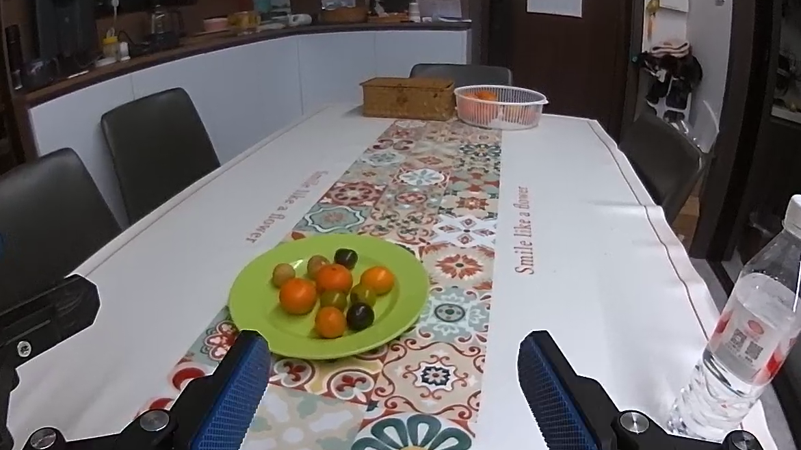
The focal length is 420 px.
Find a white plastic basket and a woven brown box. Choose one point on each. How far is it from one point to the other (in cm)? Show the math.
White plastic basket: at (515, 108), depth: about 101.3 cm
Woven brown box: at (389, 96), depth: about 116.0 cm
Gap across the image: about 32.7 cm
Depth gap = 116.0 - 101.3 = 14.7 cm
Distance = sqrt(gap across the image^2 + depth gap^2) = sqrt(32.7^2 + 14.7^2) = 35.9 cm
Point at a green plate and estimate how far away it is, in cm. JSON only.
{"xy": [252, 299], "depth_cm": 44.5}
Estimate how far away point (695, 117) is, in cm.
174.3
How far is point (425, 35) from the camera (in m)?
1.950
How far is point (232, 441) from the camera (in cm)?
8.7
